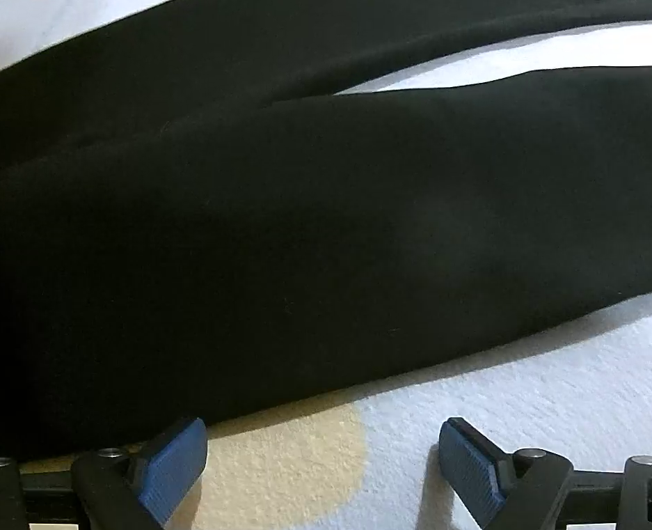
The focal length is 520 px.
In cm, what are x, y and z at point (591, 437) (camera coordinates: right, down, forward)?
(8.1, 5.1, 13.6)

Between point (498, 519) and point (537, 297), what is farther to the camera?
point (537, 297)

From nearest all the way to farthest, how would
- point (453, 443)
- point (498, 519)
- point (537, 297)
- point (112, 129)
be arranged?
point (498, 519)
point (453, 443)
point (537, 297)
point (112, 129)

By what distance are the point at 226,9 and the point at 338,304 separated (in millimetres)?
173

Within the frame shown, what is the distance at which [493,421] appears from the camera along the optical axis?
0.144 m

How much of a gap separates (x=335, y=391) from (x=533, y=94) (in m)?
0.135

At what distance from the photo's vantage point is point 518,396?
14.7cm

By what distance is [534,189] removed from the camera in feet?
0.548

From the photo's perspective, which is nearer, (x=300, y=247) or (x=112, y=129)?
(x=300, y=247)

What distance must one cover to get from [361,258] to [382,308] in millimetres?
17

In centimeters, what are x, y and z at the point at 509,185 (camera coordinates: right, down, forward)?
(6.2, -2.8, 16.8)

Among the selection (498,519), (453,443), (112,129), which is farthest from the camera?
(112,129)

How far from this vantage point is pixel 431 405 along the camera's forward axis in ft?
0.494

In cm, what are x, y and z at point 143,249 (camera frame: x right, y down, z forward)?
(-6.0, -0.6, 16.3)

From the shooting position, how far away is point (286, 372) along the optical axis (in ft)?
0.502

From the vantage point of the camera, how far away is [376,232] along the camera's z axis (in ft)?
0.533

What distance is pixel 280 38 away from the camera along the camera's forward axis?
0.722 ft

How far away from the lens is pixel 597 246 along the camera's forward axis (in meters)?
0.159

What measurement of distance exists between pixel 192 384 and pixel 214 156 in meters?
0.078

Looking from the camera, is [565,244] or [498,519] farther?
[565,244]

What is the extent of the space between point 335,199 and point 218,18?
0.135 metres

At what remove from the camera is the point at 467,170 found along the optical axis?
0.170 metres

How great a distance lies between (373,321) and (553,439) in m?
0.066
